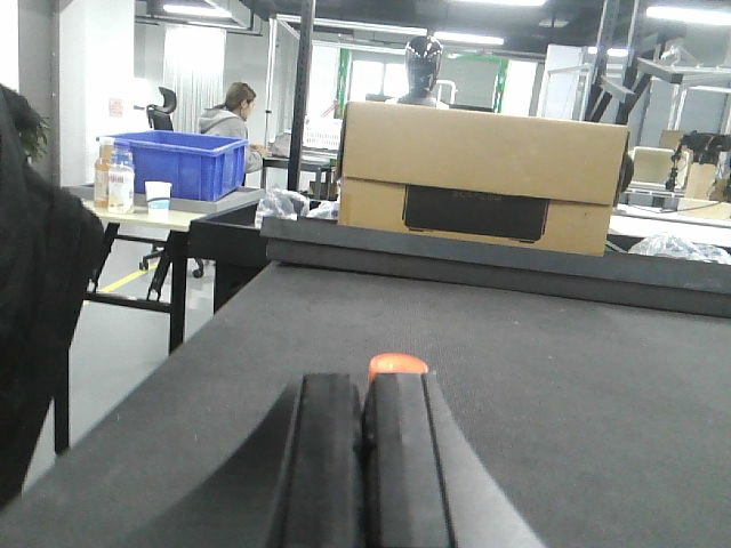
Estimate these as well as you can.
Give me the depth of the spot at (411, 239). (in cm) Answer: ~95.8cm
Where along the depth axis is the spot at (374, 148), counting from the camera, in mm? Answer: ~950mm
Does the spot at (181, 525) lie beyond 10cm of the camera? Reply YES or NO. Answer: NO
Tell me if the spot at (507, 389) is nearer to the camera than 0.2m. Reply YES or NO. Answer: NO
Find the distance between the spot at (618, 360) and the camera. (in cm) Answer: ~70.0cm
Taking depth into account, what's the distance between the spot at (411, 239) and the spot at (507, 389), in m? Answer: ~0.410m
